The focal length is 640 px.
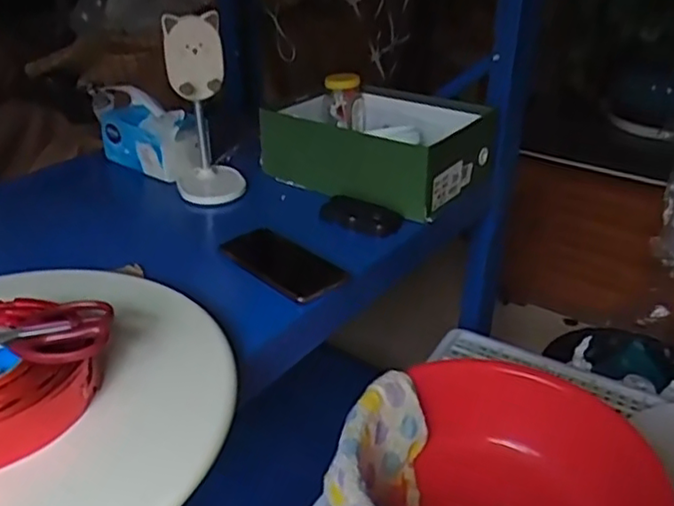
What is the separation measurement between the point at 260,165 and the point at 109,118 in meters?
0.27

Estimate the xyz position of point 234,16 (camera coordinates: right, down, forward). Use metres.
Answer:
(-0.213, -0.494, 1.339)

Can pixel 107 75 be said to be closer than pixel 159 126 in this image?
No

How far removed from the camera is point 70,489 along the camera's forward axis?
1.600 ft

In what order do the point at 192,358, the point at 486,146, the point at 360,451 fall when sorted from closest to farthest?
the point at 192,358 < the point at 360,451 < the point at 486,146

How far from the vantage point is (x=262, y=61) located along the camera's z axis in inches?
57.46

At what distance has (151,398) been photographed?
565 millimetres

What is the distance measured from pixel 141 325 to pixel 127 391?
3.23 inches

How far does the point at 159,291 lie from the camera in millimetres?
686

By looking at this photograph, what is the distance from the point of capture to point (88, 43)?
155.2 cm

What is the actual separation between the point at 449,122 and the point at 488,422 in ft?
1.49

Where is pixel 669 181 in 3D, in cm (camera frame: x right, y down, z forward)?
(69.9, -15.1, 138.2)

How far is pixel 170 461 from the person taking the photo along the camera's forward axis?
515 millimetres

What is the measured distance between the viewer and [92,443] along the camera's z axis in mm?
525

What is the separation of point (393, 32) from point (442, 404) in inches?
61.15

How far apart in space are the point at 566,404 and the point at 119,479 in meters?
0.53

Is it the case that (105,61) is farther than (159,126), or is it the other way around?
(105,61)

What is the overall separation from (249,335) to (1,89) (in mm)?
1250

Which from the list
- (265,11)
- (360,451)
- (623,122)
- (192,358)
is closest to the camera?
(192,358)

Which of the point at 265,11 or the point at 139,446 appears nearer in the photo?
the point at 139,446

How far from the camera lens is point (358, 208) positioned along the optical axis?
0.87 m

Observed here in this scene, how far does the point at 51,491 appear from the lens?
0.48 meters

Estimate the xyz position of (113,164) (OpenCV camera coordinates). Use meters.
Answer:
(-0.381, -0.151, 1.086)
